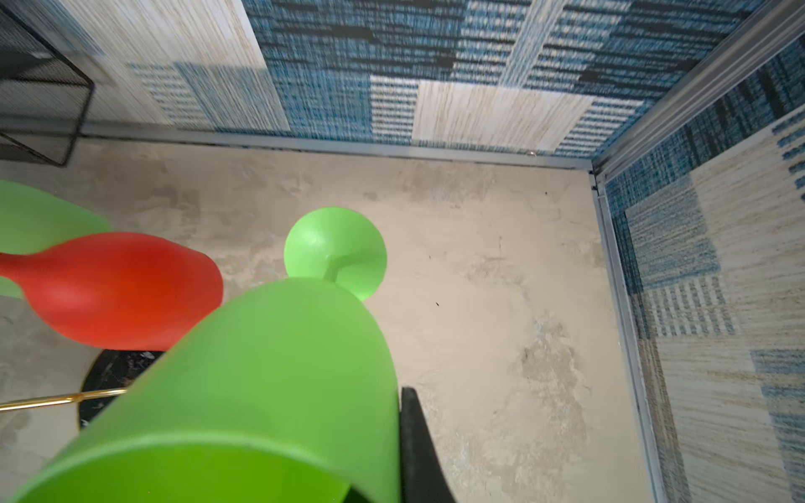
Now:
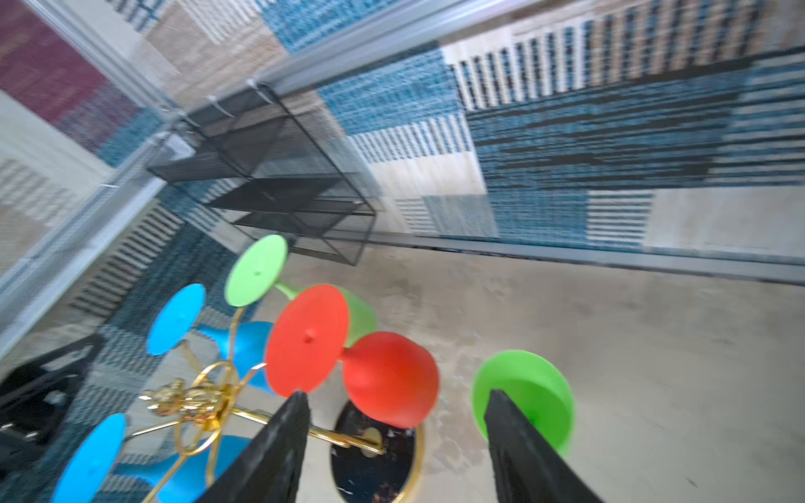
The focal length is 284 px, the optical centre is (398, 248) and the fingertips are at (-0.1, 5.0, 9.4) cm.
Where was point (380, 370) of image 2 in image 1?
[109, 278]
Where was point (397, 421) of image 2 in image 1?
[156, 343]
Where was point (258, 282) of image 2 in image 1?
out of view
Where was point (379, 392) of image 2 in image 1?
[114, 309]
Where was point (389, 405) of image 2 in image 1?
[139, 322]
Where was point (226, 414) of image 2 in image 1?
out of view
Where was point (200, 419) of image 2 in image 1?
out of view
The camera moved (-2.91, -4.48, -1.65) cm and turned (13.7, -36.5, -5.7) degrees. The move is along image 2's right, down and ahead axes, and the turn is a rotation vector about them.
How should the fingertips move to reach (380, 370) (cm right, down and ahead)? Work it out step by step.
Same point in image 1: (109, 278)
Lens distortion: small, but non-square pixels can throw off triangulation
Depth by eye: about 24.7 cm
Right of the camera: about -1.5 cm
Down from the camera: about 10.0 cm
Offset = (right, down, depth) - fingertips = (-1.5, 10.0, 24.7) - (-0.1, 5.0, 9.4) = (-1.4, 5.0, 15.3) cm
Would the fingertips close on that exact spot? no
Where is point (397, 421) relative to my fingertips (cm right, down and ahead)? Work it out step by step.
Same point in image 1: (156, 343)
Lens distortion: small, but non-square pixels can throw off triangulation
Depth by eye: about 26.4 cm
Right of the camera: about -0.1 cm
Down from the camera: about 15.1 cm
Offset = (right, down, depth) - fingertips = (-0.1, 15.1, 26.4) - (-0.1, 5.0, 9.4) = (0.0, 10.1, 17.0) cm
Would the fingertips close on that exact spot? no
